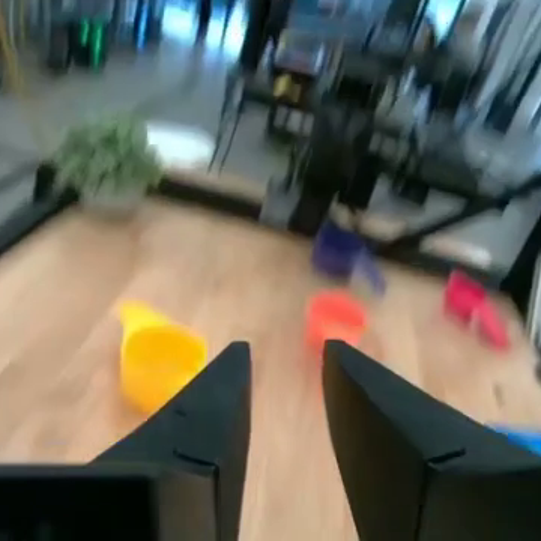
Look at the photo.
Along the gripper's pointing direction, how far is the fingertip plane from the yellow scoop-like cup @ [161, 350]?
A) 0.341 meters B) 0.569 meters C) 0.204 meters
A

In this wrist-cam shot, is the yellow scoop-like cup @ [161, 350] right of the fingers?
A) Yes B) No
B

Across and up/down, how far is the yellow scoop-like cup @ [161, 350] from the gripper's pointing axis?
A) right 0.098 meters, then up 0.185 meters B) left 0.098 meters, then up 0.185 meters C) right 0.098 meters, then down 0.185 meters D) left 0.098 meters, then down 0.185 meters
D

